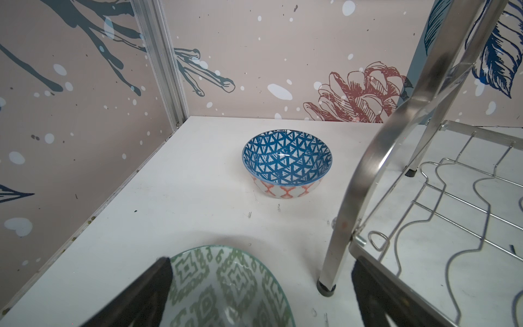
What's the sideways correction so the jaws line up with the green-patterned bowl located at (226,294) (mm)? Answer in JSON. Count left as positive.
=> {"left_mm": 28}
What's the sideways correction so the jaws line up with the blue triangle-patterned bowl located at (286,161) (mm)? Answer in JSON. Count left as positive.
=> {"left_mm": -44}
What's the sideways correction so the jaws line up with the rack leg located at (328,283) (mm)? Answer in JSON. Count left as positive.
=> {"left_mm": -60}
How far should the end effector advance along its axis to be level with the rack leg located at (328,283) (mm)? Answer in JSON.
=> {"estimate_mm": 35}
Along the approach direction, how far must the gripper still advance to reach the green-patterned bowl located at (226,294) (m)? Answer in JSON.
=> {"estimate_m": 0.029}
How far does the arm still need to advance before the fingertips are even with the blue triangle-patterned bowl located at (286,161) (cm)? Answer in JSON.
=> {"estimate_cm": 19.9}
